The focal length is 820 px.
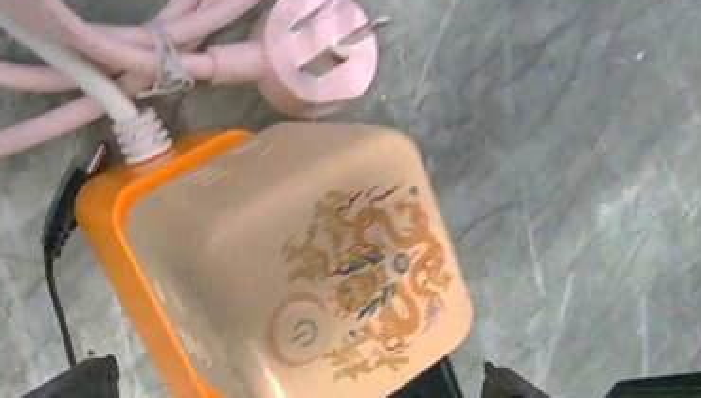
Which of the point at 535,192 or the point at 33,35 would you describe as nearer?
the point at 33,35

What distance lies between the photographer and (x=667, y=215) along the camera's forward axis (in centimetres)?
33.6

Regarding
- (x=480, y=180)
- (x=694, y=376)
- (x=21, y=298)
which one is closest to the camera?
(x=694, y=376)

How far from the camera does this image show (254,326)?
164 mm

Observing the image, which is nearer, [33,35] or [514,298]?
[33,35]

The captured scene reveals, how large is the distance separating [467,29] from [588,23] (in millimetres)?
51

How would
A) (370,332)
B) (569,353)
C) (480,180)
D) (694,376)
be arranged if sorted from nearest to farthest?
(370,332), (694,376), (480,180), (569,353)

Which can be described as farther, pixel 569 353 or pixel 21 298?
pixel 569 353

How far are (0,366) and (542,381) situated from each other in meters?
0.202

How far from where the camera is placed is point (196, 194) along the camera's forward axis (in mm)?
179

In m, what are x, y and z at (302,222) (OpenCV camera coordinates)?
(-0.010, 0.005, 0.166)

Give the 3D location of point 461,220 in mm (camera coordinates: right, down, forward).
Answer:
(40, 8, 295)

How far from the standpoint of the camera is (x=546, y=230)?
0.312 m

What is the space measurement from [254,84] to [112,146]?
47mm

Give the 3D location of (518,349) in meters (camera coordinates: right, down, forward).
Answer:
(0.065, 0.059, 0.316)

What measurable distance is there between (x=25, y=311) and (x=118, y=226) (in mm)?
54

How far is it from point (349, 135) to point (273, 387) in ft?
0.187

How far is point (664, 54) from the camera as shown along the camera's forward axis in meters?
0.321

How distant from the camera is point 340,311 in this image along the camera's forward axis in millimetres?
173

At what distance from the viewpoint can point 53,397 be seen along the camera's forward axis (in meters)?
0.115

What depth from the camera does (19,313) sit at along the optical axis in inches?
9.30

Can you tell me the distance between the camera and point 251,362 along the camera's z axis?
0.546 ft

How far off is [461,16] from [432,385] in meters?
0.134
